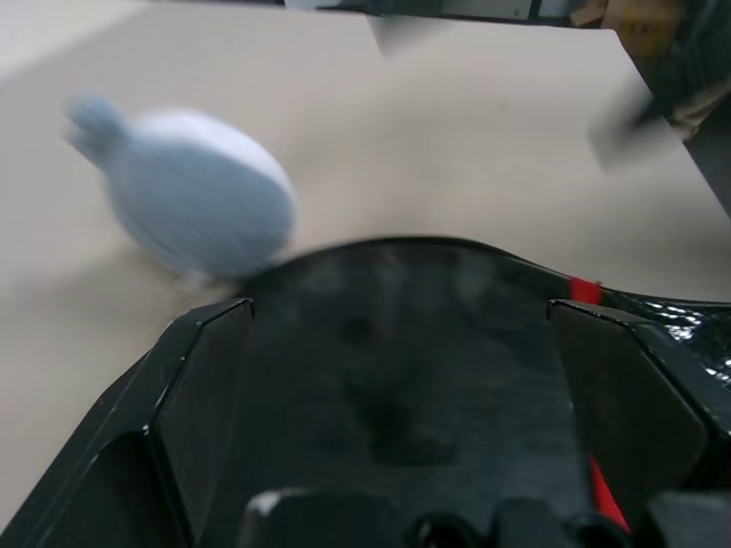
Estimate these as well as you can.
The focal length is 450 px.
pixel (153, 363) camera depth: 0.07 m.
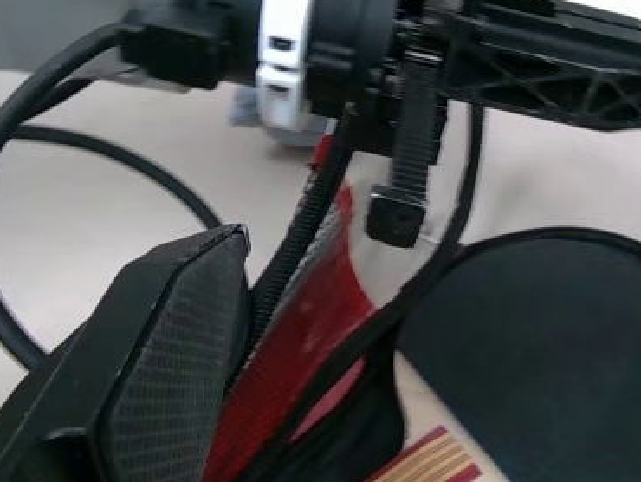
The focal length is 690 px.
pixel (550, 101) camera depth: 0.18 m.
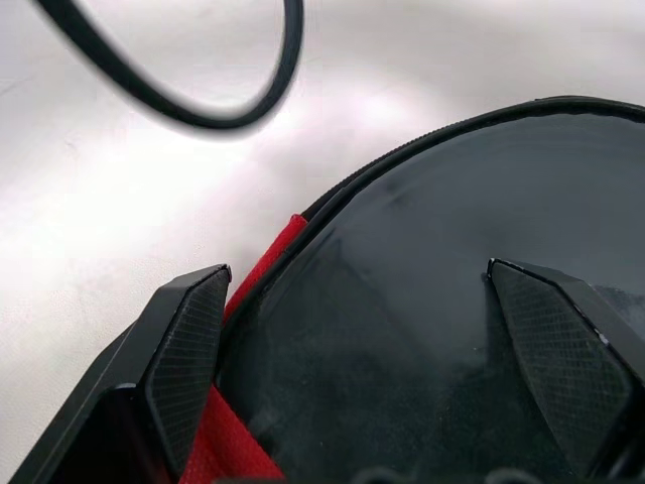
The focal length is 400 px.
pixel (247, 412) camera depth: 0.09 m.
